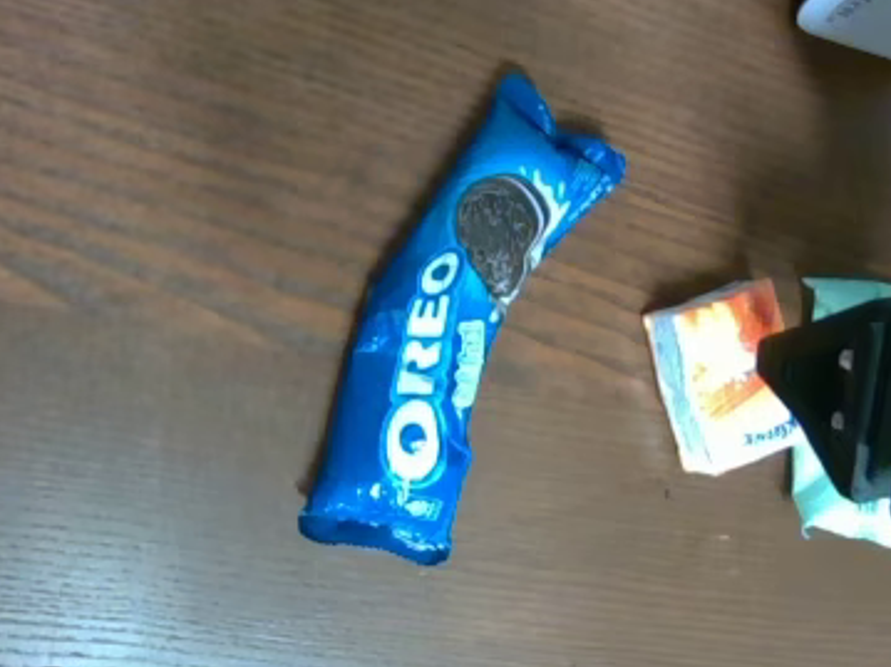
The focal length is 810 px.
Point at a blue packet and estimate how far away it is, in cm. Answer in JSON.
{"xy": [537, 172], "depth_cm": 30.4}
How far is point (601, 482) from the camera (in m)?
0.36
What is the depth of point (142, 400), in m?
0.30
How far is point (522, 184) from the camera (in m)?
0.30
